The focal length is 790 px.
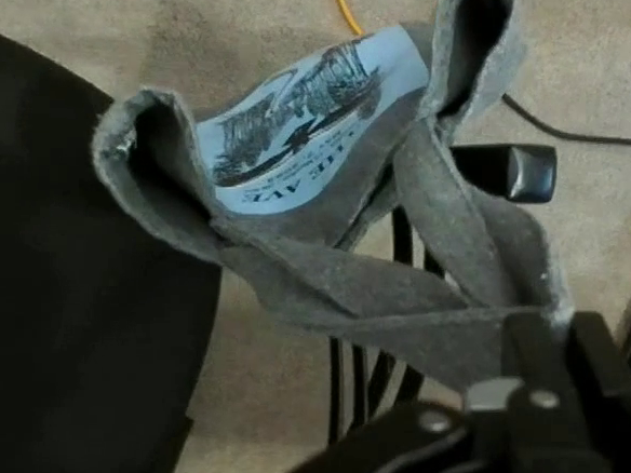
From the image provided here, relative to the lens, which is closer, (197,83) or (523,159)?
(523,159)

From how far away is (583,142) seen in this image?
50.35 inches

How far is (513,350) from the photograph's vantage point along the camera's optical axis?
0.150 m

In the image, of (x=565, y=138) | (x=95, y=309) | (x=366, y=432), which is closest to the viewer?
(x=366, y=432)

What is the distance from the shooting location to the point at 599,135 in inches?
50.46

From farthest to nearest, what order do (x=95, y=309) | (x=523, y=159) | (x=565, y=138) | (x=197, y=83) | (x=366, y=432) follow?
(x=565, y=138)
(x=197, y=83)
(x=95, y=309)
(x=523, y=159)
(x=366, y=432)

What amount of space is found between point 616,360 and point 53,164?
64.0cm

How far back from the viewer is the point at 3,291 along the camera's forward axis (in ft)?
2.309

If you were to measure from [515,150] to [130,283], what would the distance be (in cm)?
47.5

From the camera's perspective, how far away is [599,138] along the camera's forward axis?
4.208ft

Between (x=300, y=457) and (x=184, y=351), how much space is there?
1.905ft

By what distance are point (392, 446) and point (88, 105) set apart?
2.222ft

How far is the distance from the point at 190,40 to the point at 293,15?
0.151 m

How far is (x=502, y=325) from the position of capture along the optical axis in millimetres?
164

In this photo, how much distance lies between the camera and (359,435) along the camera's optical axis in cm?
11.5

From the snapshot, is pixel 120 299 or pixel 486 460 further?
pixel 120 299

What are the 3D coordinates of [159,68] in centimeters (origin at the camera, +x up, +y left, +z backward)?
(23.5, 21.6, -117.9)

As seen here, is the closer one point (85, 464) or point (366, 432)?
point (366, 432)

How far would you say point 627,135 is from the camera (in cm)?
128.8

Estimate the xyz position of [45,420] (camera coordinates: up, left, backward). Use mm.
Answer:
(-163, 235, -723)

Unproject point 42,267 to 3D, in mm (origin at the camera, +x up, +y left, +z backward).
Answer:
(-28, 229, -710)

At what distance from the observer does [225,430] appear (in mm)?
1245

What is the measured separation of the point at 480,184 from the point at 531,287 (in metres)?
0.180
